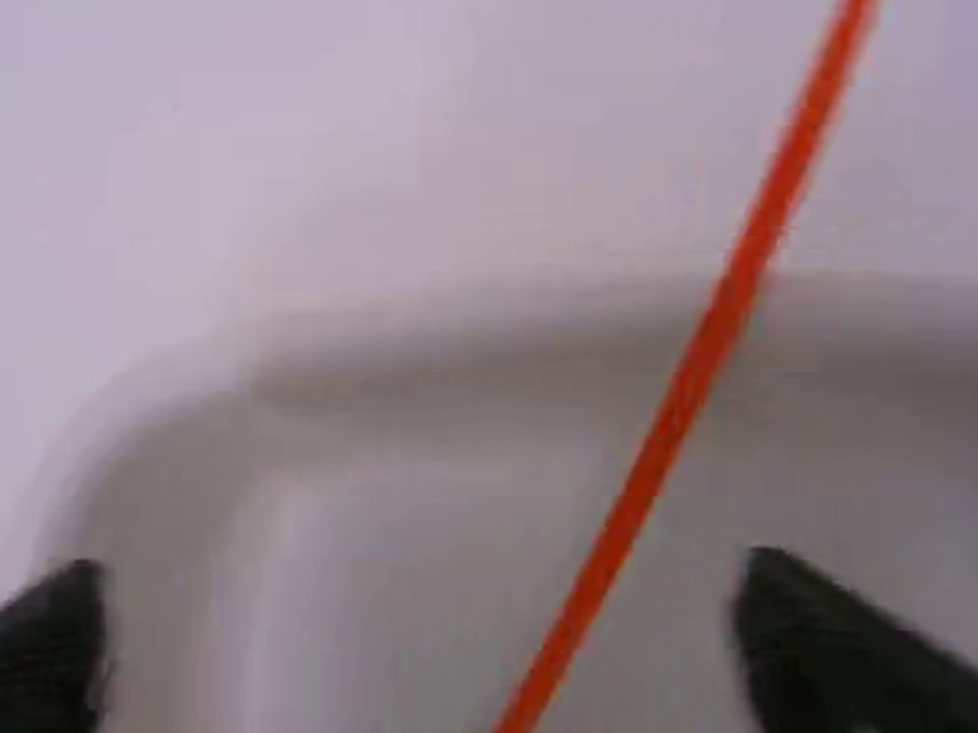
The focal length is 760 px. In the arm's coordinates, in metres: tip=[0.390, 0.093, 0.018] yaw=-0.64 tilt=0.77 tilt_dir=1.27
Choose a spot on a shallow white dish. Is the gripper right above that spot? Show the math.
Shallow white dish: pixel (344, 537)
Where the gripper would land: (512, 571)
Offset right in the picture ≈ -0.034 m
Offset up in the picture ≈ 0.006 m
Picture right, in the arm's axes = (cos(yaw), sin(yaw)) = (cos(-0.64), sin(-0.64)) = (0.802, -0.597)
Picture up, in the arm's axes = (-sin(yaw), cos(yaw)) = (0.597, 0.802)
Move = offset right * picture right + offset up * picture up = -0.034 * (0.802, -0.597) + 0.006 * (0.597, 0.802) = (-0.024, 0.025) m
New position = tip + move = (0.390, 0.093) + (-0.024, 0.025) = (0.366, 0.118) m
Distance to move = sqrt((-0.024)^2 + 0.025^2) = 0.035 m
Lined up (within 0.02 m)? 0.035 >= 0.02, so no
